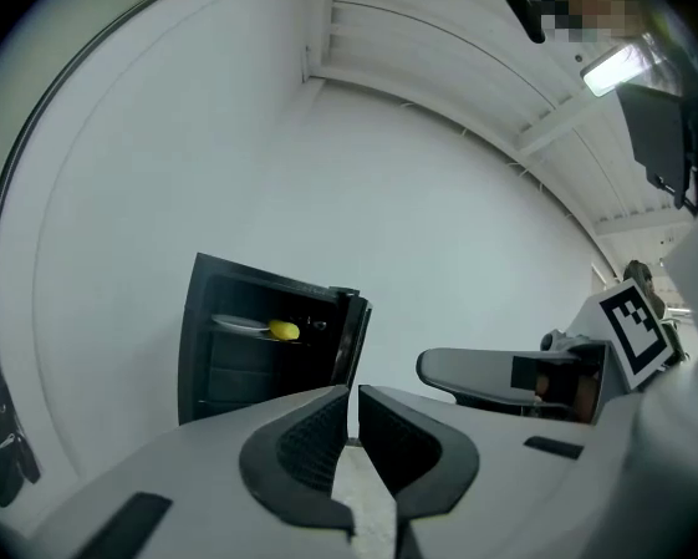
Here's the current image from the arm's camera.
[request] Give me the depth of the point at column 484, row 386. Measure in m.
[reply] 0.086 metres.
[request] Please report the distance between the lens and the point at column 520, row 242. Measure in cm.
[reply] 128.5 centimetres.
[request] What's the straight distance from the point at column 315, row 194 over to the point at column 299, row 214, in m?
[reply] 0.162 metres.
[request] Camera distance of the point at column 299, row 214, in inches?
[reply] 42.3 inches.
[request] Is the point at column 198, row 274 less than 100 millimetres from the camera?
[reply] No.
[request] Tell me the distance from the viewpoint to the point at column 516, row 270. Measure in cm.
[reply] 125.9 centimetres.
